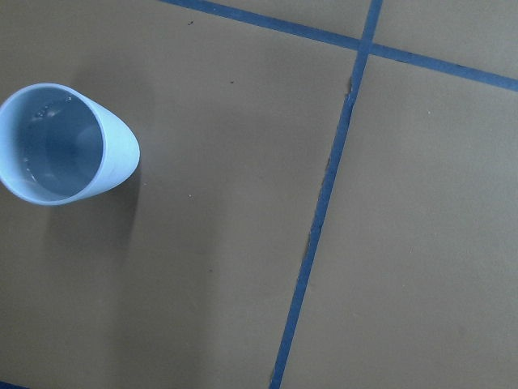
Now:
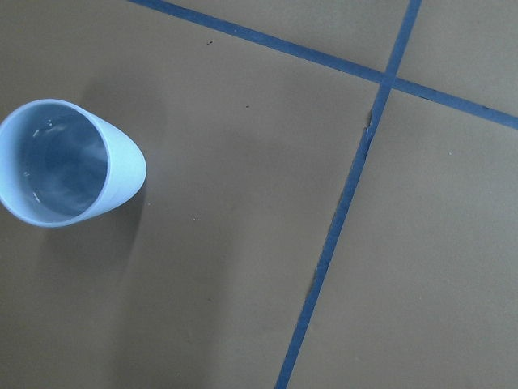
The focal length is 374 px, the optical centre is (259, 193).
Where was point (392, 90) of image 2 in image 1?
[370, 56]
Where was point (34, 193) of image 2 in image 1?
[33, 177]
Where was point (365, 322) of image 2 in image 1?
[360, 280]
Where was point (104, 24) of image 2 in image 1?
[87, 12]
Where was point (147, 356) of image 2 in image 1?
[156, 329]
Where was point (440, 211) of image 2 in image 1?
[423, 168]
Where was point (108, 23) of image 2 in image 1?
[90, 11]
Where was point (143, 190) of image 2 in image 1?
[138, 170]
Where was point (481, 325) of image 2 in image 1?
[470, 273]
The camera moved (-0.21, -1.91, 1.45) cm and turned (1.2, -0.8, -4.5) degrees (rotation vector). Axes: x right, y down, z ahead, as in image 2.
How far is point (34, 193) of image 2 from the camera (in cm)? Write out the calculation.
Same point in image 1: (33, 177)
Lens distortion: small
Without the rotation = (33, 177) rotated by (-1.2, 0.8, 4.5) degrees = (42, 168)
Shift in y = 168 - 193 = -25 px
Pixels from centre = 168 - 193 = -25 px
Depth = (focal length × move down - pixels from centre × move ahead) / shift = (374 × (-1.91) - (-25) × 1.45) / (-25) = (-714.34 - (-36.25)) / (-25) = -678.09 / (-25) = 27.1 cm
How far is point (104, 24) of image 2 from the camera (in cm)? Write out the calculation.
Same point in image 1: (87, 12)
Lens distortion: small
Without the rotation = (87, 12) rotated by (-1.2, 0.8, 4.5) degrees = (109, 10)
Shift in y = 10 - 24 = -14 px
Pixels from centre = 10 - 193 = -183 px
Depth = (focal length × move down - pixels from centre × move ahead) / shift = (374 × (-1.91) - (-183) × 1.45) / (-14) = (-714.34 - (-265.35)) / (-14) = -448.99 / (-14) = 32.1 cm
